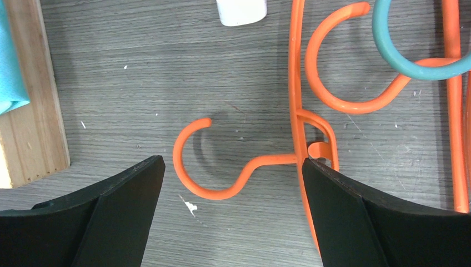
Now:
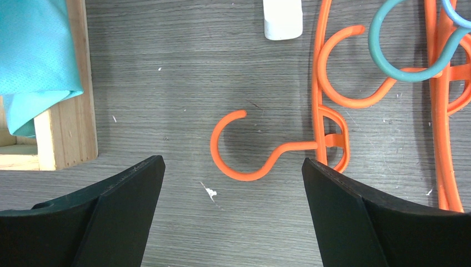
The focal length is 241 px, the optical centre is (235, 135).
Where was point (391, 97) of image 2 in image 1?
[407, 96]
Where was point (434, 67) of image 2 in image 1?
[468, 58]
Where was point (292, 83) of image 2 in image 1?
[279, 80]
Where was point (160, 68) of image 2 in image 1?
[126, 66]
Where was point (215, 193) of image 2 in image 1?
[195, 207]
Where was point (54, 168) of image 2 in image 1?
[10, 186]
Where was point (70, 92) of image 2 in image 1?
[13, 103]
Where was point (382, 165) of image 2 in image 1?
[392, 180]
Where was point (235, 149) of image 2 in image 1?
[215, 159]
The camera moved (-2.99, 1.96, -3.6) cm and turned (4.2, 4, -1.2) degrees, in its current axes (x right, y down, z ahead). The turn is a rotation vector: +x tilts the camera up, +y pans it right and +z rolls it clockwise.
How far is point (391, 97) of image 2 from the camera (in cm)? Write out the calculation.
Same point in image 1: (407, 96)
Lens distortion: small
Corrected for the turn = (407, 96) rotated by (-4.2, -4, 1.2) degrees = (382, 119)
Parallax in y = 119 − 97 = 22 px
Pixels from centre = 119 − 135 = -16 px
Depth = (focal length × move down − pixels from centre × move ahead) ÷ parallax = (241 × 1.96 − (-16) × (-3.6)) ÷ 22 = (472.36 − 57.6) ÷ 22 = 414.76 ÷ 22 = 18.9 cm
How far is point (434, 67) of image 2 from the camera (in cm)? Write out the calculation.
Same point in image 1: (468, 58)
Lens distortion: small
Corrected for the turn = (468, 58) rotated by (-4.2, -4, 1.2) degrees = (435, 85)
Parallax in y = 85 − 67 = 18 px
Pixels from centre = 85 − 135 = -50 px
Depth = (focal length × move down − pixels from centre × move ahead) ÷ parallax = (241 × 1.96 − (-50) × (-3.6)) ÷ 18 = (472.36 − 180) ÷ 18 = 292.36 ÷ 18 = 16.2 cm
